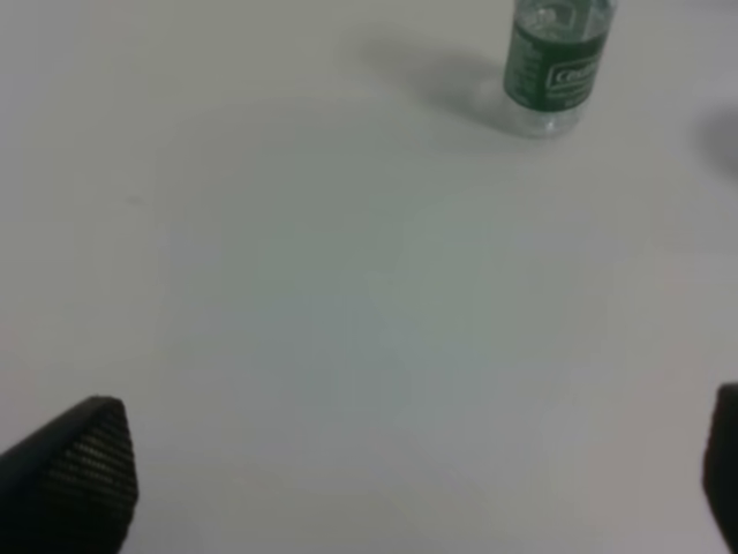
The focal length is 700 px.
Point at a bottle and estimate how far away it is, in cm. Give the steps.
Pixel: (559, 35)
Edges: (508, 58), (596, 72)
Size in the image = sqrt((596 - 508)^2 + (72 - 58)^2) = 89 px
Real size: about 5.4 cm
Depth = focal length * real size / size in the image = 700 * 5.4 / 89 = 42.5 cm
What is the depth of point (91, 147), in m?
0.47
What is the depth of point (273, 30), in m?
0.56
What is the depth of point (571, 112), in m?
0.45
